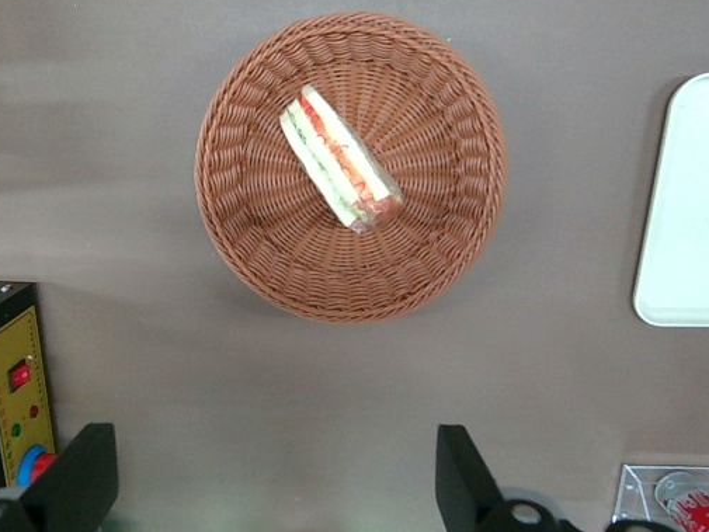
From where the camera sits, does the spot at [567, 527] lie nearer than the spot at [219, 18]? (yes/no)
Yes
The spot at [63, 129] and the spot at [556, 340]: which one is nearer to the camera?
The spot at [63, 129]
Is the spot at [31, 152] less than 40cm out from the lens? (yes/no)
No
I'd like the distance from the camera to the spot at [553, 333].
63.4cm
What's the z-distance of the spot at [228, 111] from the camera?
50.3cm
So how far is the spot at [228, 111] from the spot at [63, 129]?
19.1cm
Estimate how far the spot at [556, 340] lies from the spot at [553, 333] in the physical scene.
1.0cm
